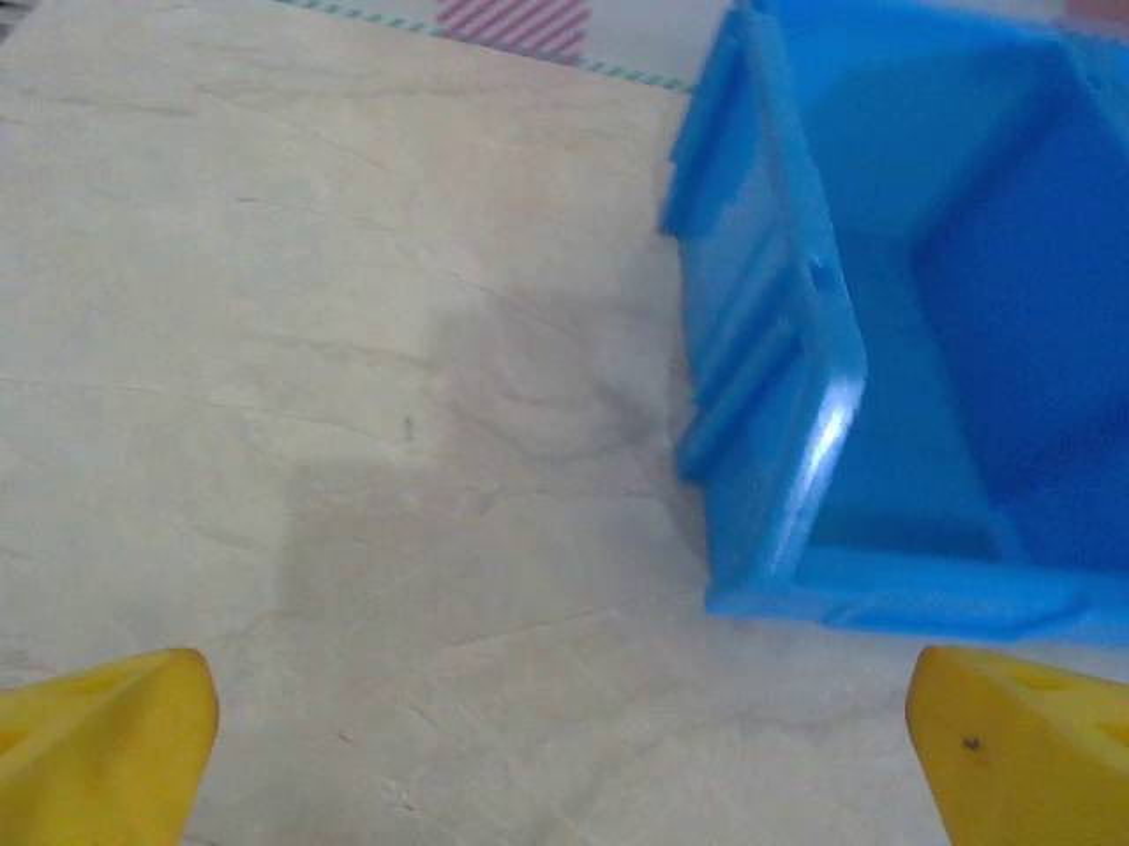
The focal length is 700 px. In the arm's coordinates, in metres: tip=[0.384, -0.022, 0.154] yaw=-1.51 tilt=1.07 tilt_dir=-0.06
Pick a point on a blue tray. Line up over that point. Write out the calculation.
Blue tray: at (777, 443)
Going straight down, the gripper lands at: (463, 800)
Offset right in the image: about 0.076 m
Offset up in the image: about 0.084 m
Image right, in the arm's axes = (cos(yaw), sin(yaw)) = (cos(-1.51), sin(-1.51)) = (0.061, -0.998)
Image up, in the arm's axes = (-sin(yaw), cos(yaw)) = (0.998, 0.061)
Move = offset right * image right + offset up * image up = 0.076 * (0.061, -0.998) + 0.084 * (0.998, 0.061) = (0.088, -0.071) m
Goal = tip + move = (0.384, -0.022) + (0.088, -0.071) = (0.472, -0.093) m
Distance to move = sqrt(0.088^2 + (-0.071)^2) = 0.113 m
Lined up before moving (within 0.02 m)? 0.113 >= 0.02, so no
